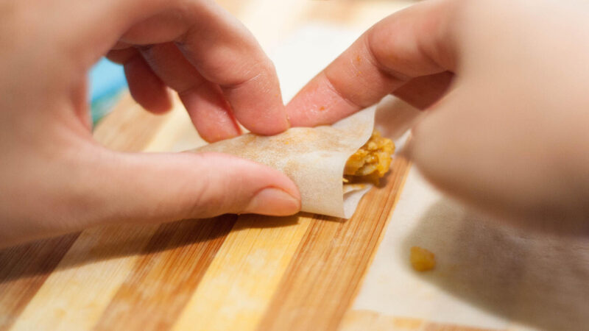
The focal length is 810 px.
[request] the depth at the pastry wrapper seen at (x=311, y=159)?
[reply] 23.4 cm.
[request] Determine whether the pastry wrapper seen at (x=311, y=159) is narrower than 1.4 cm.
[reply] No.
